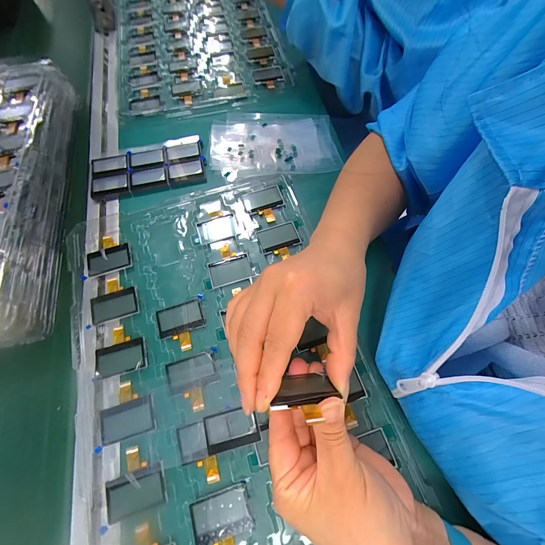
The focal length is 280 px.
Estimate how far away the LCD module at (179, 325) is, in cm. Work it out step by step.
Opposite edges: (159, 335), (205, 320)
Actual size ≈ 4.9 cm
Apparent size = sqrt((205 - 159)^2 + (335 - 320)^2) = 48 px
Depth = focal length * actual size / apparent size = 280 * 4.9 / 48 = 28.6 cm
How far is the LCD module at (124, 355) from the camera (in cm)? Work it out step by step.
Opposite edges: (95, 366), (145, 351)
Actual size ≈ 5.2 cm
Apparent size = sqrt((145 - 95)^2 + (366 - 351)^2) = 52 px
Depth = focal length * actual size / apparent size = 280 * 5.2 / 52 = 28.0 cm
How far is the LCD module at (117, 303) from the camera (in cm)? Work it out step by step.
Opposite edges: (91, 312), (138, 299)
Actual size ≈ 5.2 cm
Apparent size = sqrt((138 - 91)^2 + (312 - 299)^2) = 49 px
Depth = focal length * actual size / apparent size = 280 * 5.2 / 49 = 29.7 cm
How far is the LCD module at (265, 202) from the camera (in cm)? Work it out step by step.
Opposite edges: (245, 209), (282, 196)
Actual size ≈ 4.8 cm
Apparent size = sqrt((282 - 245)^2 + (209 - 196)^2) = 39 px
Depth = focal length * actual size / apparent size = 280 * 4.8 / 39 = 34.5 cm
